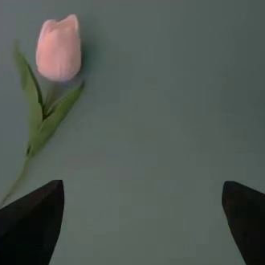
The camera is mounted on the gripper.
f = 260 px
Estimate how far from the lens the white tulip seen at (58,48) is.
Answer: 18.0 cm
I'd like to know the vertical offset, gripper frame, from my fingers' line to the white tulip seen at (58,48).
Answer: 5.5 cm up
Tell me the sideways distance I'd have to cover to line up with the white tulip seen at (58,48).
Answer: 5.4 cm left
